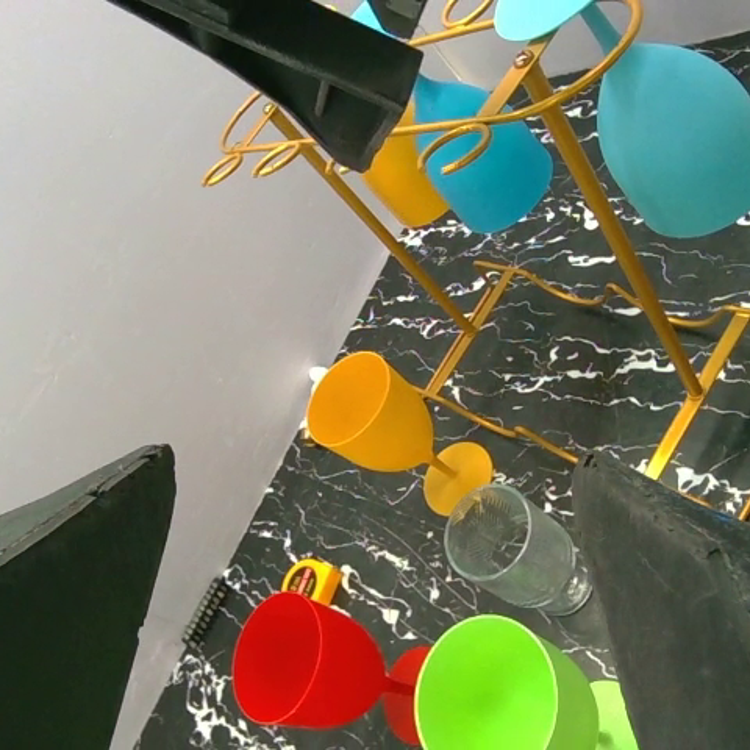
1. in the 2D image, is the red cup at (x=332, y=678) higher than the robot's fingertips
No.
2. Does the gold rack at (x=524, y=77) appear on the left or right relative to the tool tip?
Right.
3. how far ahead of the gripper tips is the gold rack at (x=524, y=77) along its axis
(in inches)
8.3in.
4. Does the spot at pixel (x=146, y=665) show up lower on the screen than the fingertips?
Yes.
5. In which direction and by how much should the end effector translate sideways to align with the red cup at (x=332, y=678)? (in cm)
2.9cm left.
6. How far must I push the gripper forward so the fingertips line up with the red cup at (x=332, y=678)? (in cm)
4.5cm.
